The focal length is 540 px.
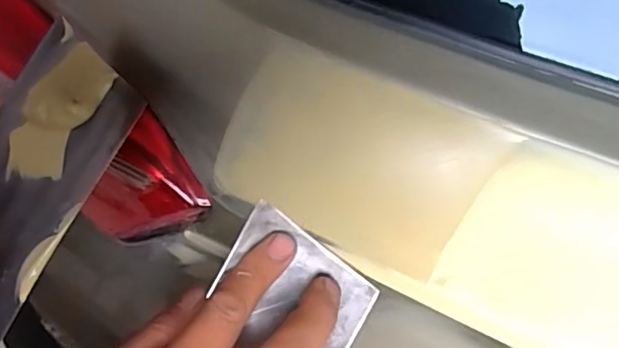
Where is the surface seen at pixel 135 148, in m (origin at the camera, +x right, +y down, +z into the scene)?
(-0.100, -0.014, 0.300)

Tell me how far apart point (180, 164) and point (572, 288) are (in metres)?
0.20

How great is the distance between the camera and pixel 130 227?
14.16 inches

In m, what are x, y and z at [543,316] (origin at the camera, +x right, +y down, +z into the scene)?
(0.100, 0.061, 0.253)

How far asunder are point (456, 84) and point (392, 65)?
0.095ft

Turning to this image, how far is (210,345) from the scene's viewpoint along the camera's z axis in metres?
0.25

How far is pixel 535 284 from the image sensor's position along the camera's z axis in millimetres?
249

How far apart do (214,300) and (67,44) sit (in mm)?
140

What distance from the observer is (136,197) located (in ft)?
1.05

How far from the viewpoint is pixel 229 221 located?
327 millimetres

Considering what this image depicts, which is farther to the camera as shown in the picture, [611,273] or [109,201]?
[109,201]

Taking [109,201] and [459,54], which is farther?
[109,201]

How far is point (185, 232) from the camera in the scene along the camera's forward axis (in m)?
0.34

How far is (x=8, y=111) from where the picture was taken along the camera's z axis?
0.24m

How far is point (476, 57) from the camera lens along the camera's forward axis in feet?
0.82

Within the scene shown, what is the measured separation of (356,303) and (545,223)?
9.7 centimetres

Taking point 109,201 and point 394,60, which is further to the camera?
point 109,201

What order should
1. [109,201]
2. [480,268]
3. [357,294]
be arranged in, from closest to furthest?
[480,268] < [357,294] < [109,201]

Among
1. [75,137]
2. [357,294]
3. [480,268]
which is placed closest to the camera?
[75,137]

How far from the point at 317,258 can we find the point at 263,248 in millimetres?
29

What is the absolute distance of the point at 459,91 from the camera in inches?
9.50

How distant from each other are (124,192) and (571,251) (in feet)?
0.77

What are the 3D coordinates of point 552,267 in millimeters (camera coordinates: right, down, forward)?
(101, 38, 244)
